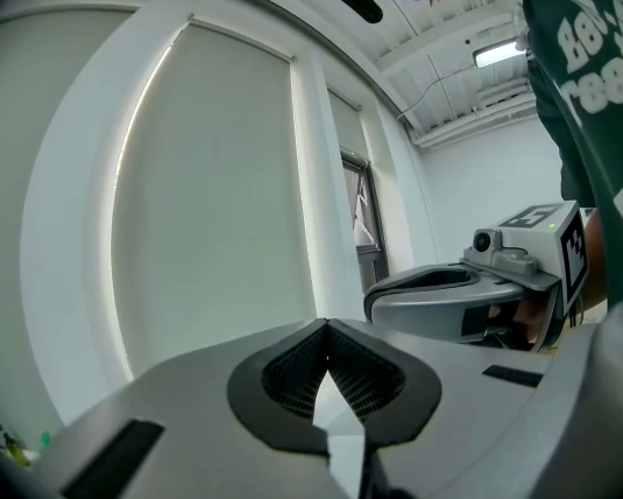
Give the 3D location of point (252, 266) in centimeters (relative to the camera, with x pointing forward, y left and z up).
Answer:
(62.9, 21.6, -6.3)

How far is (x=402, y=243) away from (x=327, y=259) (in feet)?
2.699

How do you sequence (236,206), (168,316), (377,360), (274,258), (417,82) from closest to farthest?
(377,360)
(168,316)
(236,206)
(274,258)
(417,82)

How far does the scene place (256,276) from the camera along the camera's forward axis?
636 millimetres

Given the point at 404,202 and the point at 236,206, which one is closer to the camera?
the point at 236,206

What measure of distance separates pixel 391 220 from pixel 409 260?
1.114 feet

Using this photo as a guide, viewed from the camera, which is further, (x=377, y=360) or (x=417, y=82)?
(x=417, y=82)

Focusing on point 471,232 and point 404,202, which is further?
point 471,232

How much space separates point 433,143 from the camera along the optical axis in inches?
71.73

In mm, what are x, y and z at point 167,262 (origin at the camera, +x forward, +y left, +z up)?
(448, 427, -45)

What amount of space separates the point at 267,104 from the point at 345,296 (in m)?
0.973

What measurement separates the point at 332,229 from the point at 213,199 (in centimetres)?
45.7

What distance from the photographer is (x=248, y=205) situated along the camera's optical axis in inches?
24.97

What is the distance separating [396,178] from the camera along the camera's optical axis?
120.9cm

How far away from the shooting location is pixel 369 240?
1.365m

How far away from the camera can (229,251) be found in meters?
0.580

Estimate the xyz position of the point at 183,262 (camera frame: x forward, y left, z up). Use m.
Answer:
(0.481, 0.391, -0.045)

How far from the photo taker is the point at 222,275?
1.834 ft

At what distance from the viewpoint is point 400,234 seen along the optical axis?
126.0 centimetres

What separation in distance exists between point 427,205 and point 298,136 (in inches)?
67.76

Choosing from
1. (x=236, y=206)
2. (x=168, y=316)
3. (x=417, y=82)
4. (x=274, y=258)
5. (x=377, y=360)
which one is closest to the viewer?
(x=377, y=360)

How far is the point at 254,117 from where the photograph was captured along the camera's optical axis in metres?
0.656

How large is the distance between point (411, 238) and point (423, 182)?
41.55 inches
